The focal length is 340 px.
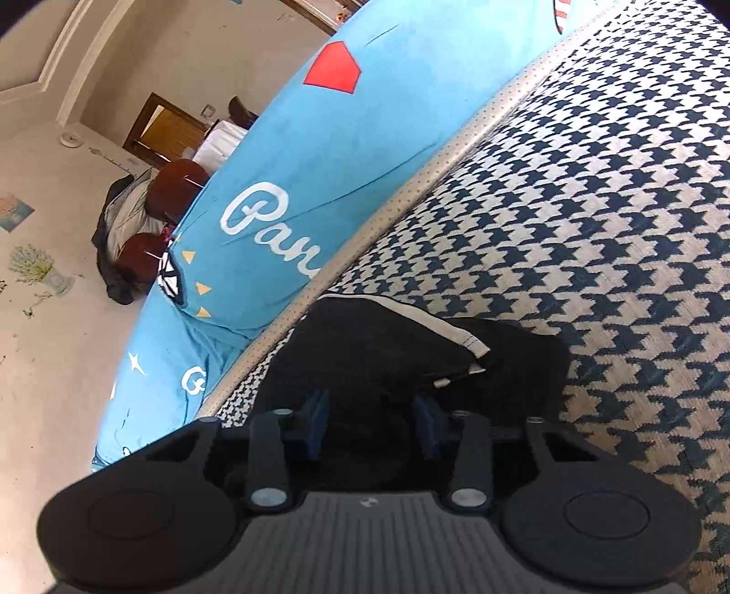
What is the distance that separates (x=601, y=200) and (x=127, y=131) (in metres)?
4.779

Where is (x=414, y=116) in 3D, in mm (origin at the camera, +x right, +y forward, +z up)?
(46, 293, 199)

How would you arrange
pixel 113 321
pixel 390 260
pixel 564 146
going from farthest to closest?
1. pixel 113 321
2. pixel 390 260
3. pixel 564 146

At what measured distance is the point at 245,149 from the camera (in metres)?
0.325

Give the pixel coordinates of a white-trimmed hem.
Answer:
(438, 324)

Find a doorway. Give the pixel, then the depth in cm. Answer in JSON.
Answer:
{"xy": [159, 123], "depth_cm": 309.3}

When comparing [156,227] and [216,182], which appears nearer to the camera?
[216,182]

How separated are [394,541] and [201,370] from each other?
1.631 feet

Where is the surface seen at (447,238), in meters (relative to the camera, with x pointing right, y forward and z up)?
(0.061, 0.252, 0.060)

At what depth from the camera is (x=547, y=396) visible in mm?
136

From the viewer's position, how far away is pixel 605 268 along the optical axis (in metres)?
0.149

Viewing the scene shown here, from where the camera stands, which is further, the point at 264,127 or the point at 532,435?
the point at 264,127

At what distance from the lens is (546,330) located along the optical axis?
0.164m

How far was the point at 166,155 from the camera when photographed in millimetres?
3384

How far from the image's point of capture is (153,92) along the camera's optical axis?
276.7cm

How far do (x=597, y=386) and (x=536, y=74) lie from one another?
29.7 cm

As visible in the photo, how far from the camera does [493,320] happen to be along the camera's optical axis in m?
0.193

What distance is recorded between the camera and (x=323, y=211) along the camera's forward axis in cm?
35.1

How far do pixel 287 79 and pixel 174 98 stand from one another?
138.9 centimetres
